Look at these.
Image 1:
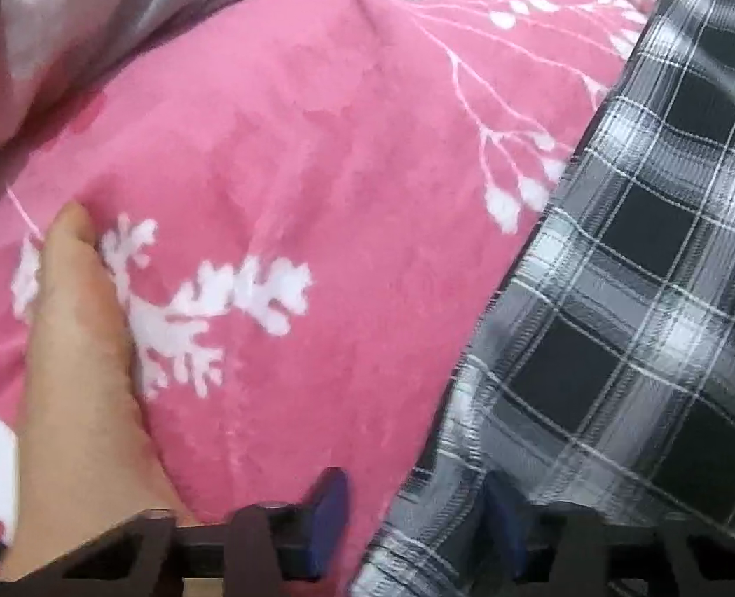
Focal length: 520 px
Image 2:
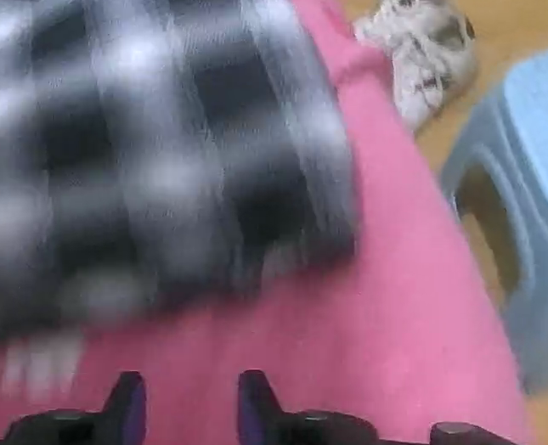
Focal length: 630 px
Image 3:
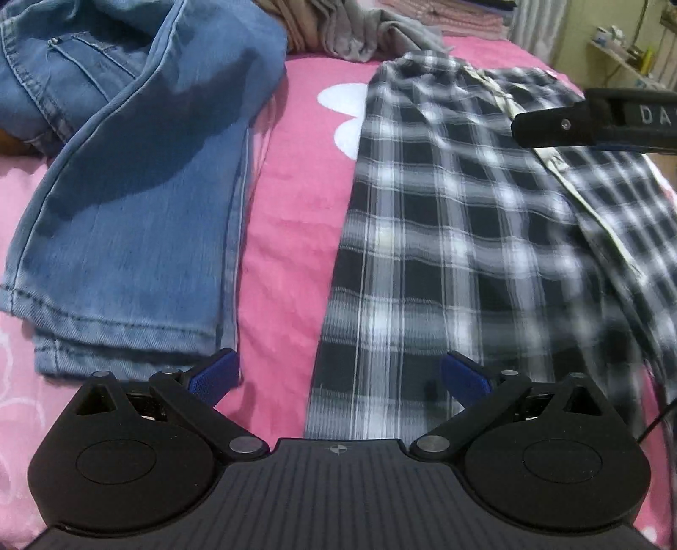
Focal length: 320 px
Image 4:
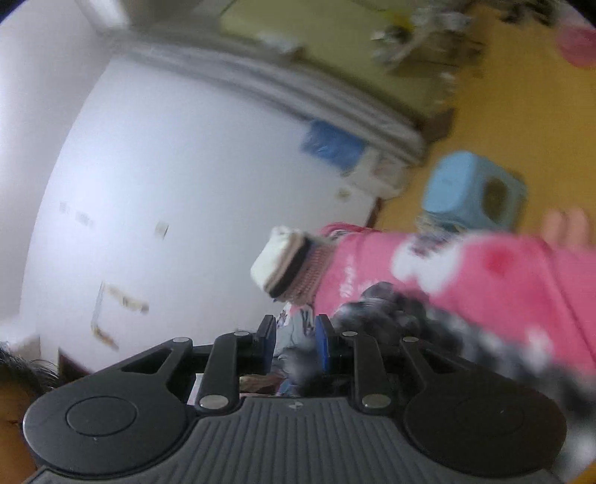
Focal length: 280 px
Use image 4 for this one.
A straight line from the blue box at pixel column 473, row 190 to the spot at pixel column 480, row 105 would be thirty-four inches long.
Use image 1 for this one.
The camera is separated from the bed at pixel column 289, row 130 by eight inches.
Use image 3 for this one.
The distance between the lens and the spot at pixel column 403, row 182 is ten inches.
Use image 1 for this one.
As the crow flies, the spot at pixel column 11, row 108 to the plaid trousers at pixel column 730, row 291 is fourteen inches.
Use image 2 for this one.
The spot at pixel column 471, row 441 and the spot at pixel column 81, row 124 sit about seven inches from each other.
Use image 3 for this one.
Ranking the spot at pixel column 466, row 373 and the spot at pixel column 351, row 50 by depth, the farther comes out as the spot at pixel column 351, row 50.
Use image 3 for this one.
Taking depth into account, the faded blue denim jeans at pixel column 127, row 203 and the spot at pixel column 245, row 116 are six inches apart.
